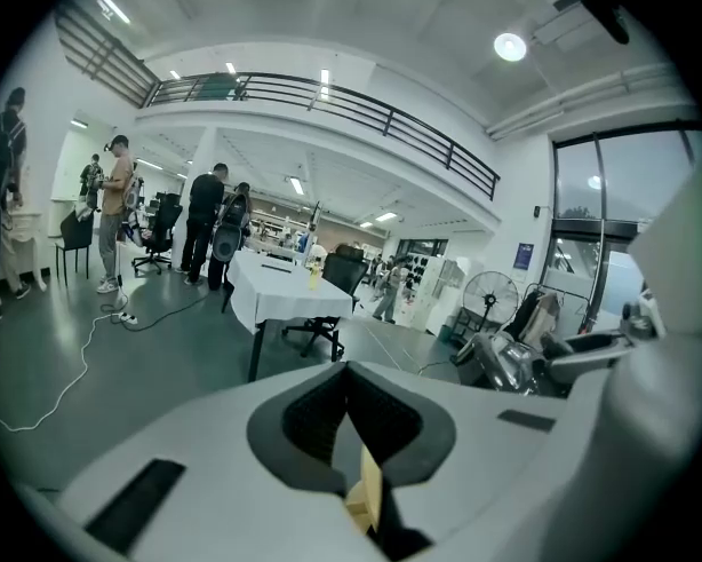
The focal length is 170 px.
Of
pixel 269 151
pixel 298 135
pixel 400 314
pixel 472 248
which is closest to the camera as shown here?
pixel 298 135

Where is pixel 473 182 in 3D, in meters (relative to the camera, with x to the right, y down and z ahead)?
(2.463, -1.945, 2.761)

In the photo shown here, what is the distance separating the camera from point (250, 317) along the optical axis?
742 mm

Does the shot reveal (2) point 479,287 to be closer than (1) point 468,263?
Yes

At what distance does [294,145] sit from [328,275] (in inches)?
84.11

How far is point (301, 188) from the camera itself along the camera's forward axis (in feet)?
13.389

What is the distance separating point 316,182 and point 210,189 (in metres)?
3.059

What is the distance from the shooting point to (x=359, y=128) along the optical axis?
205.0 cm

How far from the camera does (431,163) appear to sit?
2.326 m

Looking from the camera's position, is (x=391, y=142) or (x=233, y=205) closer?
(x=233, y=205)

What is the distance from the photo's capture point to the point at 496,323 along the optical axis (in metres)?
2.429

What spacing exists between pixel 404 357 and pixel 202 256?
2947 mm

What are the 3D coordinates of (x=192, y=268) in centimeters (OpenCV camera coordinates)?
(-211.7, -16.3, 181.0)

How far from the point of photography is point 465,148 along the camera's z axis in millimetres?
2636

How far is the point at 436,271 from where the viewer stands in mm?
3782

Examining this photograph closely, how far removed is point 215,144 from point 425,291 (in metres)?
5.112

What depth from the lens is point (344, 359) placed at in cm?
164.7

